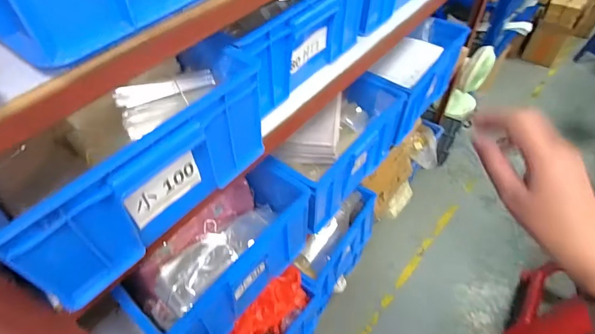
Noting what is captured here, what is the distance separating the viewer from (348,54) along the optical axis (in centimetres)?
73.3

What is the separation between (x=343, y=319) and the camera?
1.399m

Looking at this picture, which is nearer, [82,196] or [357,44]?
[82,196]

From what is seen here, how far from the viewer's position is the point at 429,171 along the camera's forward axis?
65.60 inches

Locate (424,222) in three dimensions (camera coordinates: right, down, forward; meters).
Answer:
(0.566, 0.251, 1.661)

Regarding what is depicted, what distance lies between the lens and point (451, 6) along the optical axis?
1726mm

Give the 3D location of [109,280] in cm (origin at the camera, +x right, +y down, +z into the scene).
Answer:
(-22.8, 13.8, 42.4)

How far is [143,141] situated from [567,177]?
1.229 ft

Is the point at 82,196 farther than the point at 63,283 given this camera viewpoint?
No

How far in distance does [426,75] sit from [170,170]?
88.8 cm

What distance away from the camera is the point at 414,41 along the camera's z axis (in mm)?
1146

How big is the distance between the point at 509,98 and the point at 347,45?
185.2cm

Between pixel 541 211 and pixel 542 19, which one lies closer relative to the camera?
pixel 541 211

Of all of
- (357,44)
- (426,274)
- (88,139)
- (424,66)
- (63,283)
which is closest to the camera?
(63,283)

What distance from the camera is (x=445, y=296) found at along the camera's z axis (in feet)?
4.814

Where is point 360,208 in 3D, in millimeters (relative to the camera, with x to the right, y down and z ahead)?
(217, 144, 1279)

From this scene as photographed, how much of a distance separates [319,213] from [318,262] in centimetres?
33.3

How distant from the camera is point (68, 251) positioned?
0.358m

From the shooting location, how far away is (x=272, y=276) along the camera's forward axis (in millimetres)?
879

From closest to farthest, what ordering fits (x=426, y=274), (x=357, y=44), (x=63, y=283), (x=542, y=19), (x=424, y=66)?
(x=63, y=283) < (x=357, y=44) < (x=424, y=66) < (x=426, y=274) < (x=542, y=19)

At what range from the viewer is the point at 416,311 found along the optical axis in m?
1.424

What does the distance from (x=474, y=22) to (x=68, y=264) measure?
4.765 feet

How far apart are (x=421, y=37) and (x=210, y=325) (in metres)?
1.031
